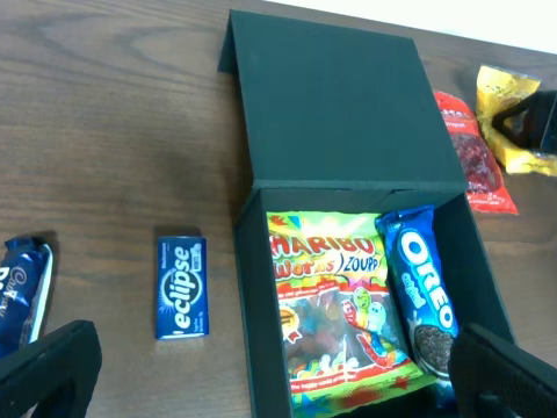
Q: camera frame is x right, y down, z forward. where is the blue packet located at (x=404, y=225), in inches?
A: (4.8, 0.6, 13.7)
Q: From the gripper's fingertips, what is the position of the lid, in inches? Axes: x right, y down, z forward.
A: (2.5, -4.1, 8.9)
